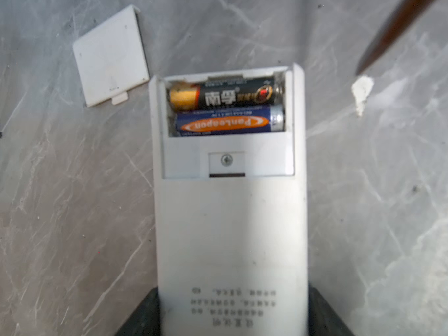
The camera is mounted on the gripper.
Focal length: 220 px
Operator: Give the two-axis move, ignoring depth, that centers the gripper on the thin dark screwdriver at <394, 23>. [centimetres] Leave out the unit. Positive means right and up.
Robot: (+5.9, +9.8)
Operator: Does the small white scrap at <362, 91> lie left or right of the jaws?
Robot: right
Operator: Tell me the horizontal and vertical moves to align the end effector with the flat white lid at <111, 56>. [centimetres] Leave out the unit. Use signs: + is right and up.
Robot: (-6.9, +8.8)
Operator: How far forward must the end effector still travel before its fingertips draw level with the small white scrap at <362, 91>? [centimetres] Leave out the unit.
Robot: 2.7
